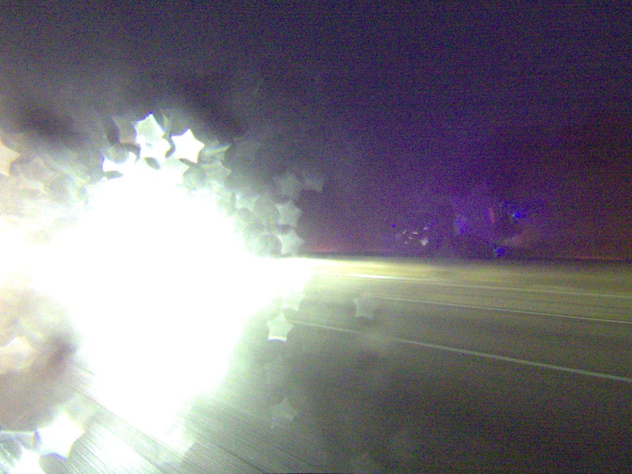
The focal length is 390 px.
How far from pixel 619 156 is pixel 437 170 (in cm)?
2104

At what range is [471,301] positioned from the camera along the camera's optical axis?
368 inches

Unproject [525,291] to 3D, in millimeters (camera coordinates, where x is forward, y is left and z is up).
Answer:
(12321, -6494, -1641)

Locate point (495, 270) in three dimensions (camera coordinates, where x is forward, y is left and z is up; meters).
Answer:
(13.29, -6.01, -1.10)

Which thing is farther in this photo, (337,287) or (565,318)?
(337,287)

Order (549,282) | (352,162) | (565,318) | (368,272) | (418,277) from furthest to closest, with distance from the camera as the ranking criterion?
(352,162)
(368,272)
(418,277)
(549,282)
(565,318)

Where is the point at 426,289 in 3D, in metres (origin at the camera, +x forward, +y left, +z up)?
(11.87, -3.33, -1.54)

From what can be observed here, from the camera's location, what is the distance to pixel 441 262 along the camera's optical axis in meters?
14.6

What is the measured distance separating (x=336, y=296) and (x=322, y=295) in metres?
0.43

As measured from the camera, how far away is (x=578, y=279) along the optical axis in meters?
11.8

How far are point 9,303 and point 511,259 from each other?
657 inches

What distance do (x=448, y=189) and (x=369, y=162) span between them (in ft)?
39.1

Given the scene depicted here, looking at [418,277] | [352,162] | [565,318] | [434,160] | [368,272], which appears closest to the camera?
[565,318]

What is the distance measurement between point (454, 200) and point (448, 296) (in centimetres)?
4171

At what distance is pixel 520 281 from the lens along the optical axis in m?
12.7

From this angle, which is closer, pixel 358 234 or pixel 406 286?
pixel 406 286

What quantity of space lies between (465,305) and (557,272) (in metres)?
5.00

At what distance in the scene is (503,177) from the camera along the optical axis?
56655 mm

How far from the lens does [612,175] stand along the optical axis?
37.9 meters

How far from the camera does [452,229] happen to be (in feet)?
192

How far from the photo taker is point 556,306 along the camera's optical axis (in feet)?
28.9

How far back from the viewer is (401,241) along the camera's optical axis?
58.6 meters

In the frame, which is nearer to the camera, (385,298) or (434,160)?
(385,298)
